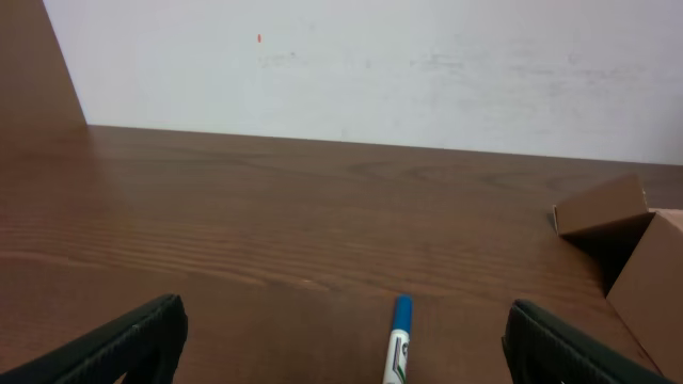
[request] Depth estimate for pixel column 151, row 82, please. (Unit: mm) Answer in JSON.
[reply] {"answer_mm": 623}
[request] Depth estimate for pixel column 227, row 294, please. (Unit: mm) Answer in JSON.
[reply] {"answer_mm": 319}
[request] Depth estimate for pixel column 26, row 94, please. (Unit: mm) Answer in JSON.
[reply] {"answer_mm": 567}
